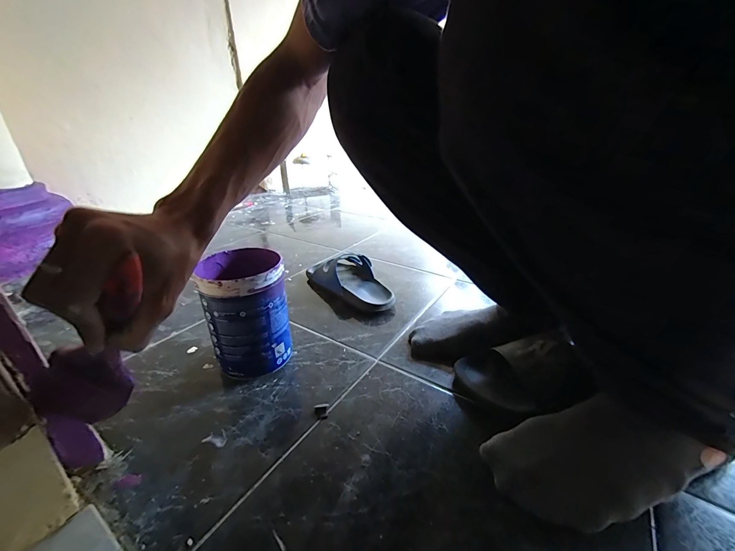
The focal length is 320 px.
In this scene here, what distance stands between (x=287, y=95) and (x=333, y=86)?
7.3 centimetres

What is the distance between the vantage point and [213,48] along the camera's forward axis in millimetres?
1254

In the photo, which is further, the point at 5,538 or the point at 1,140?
the point at 1,140

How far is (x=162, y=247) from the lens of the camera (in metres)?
0.230

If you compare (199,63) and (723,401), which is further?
(199,63)

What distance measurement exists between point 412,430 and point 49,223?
97.3 centimetres

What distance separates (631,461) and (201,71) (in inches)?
63.41

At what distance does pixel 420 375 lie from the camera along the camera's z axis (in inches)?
16.91

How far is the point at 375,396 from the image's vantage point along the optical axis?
398mm

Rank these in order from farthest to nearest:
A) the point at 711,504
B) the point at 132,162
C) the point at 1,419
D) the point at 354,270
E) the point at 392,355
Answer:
the point at 132,162 > the point at 354,270 > the point at 392,355 > the point at 711,504 > the point at 1,419

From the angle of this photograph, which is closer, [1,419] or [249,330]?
[1,419]

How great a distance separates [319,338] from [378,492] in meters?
0.244

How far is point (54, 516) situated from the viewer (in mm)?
263

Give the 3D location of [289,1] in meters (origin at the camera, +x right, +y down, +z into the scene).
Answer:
(-0.327, -1.143, 1.349)

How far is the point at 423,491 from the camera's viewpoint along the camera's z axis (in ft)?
0.964

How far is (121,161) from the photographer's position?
112.2 cm

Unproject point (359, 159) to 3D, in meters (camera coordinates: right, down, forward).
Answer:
(-0.008, -0.115, 0.320)

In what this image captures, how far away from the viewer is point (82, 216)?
0.205m

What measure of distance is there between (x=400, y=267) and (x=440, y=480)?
0.472 meters

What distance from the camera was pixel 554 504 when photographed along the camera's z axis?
265mm

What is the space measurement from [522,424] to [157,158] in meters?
1.420

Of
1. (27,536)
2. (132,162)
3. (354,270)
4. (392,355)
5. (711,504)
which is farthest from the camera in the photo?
(132,162)

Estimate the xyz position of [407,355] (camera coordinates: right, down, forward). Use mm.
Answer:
(57, 115, 462)
